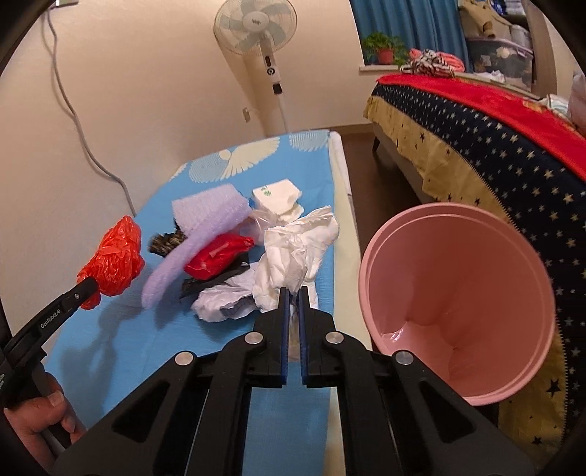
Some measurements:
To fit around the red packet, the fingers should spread twenty-seven millimetres.
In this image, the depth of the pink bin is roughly two hundred fifty-eight millimetres.
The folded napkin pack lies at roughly three hundred fourteen millimetres from the camera.
